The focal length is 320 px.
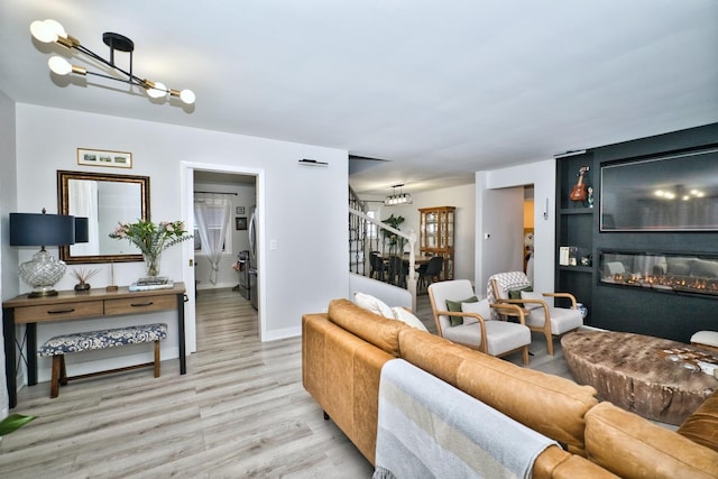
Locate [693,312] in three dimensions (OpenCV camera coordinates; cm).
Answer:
(377, 82, 355)

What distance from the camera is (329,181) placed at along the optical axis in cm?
436

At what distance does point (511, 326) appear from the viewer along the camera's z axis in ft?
10.3

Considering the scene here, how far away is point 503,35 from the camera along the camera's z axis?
1818 millimetres

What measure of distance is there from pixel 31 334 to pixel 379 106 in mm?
3678

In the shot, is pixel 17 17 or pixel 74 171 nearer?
pixel 17 17

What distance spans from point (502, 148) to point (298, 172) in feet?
9.10

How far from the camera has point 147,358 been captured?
3.33m

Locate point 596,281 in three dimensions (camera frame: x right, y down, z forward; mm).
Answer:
(3324, 582, 4418)

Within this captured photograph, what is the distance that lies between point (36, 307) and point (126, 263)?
77 centimetres

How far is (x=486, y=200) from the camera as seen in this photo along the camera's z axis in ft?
20.0

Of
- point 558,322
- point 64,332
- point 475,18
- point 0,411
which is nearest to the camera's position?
point 475,18

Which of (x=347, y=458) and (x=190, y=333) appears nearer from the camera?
(x=347, y=458)

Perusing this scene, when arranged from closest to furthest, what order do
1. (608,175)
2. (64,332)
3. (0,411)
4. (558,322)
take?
1. (0,411)
2. (64,332)
3. (558,322)
4. (608,175)

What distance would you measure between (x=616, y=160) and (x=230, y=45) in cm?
475

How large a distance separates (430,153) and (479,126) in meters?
1.21

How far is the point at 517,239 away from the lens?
661cm

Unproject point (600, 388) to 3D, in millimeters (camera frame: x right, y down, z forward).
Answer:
(1896, 1170, 2473)

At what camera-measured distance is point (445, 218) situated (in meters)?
7.72

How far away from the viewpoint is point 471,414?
108cm

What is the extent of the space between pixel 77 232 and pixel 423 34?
3.36 metres

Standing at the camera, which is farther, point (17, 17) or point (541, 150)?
point (541, 150)

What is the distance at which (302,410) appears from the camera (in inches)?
94.5
